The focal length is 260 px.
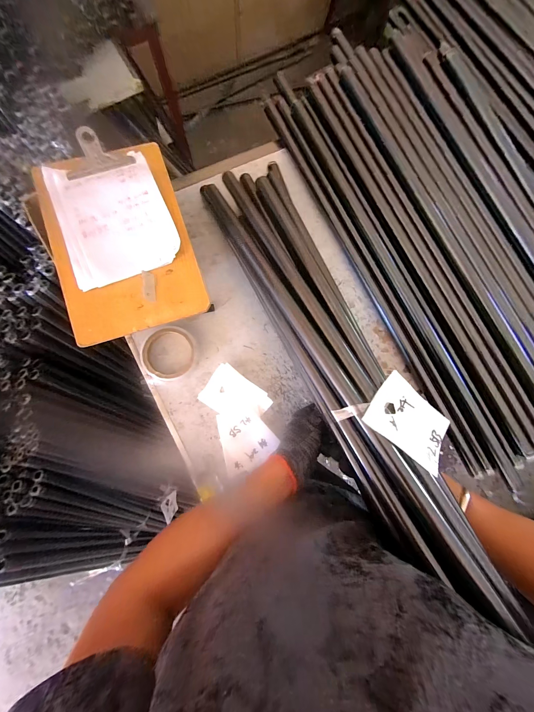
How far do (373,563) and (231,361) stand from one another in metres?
0.35

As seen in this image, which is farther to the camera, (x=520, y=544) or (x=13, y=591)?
(x=13, y=591)

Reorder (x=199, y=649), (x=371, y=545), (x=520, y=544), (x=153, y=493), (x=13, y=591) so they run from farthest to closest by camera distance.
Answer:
(x=13, y=591) → (x=153, y=493) → (x=520, y=544) → (x=371, y=545) → (x=199, y=649)

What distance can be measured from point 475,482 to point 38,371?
0.88m

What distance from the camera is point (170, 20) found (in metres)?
1.27

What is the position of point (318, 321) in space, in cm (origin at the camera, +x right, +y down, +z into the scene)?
(7.0, -4.7, 36.1)

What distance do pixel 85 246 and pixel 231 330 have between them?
25.2 centimetres

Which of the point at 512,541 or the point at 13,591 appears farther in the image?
the point at 13,591

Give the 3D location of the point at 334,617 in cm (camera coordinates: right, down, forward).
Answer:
(5.0, 19.1, 19.2)

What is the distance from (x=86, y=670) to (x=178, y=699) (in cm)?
8.3

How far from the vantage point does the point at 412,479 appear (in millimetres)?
279

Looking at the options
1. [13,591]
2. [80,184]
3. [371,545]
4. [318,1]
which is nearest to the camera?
[371,545]

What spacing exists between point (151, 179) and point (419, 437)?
517 mm

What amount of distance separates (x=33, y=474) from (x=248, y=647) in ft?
1.78

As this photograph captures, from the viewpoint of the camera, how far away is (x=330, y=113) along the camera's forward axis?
54.0cm

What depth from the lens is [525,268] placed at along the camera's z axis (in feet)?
1.59

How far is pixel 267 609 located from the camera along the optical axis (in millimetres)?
189

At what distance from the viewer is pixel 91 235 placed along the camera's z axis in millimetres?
377

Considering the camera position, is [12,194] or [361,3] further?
[361,3]

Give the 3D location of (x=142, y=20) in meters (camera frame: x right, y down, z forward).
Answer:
(-0.283, -0.762, 0.595)

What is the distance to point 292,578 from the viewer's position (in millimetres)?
221

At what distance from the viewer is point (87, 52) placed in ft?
1.71

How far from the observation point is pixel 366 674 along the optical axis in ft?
0.52
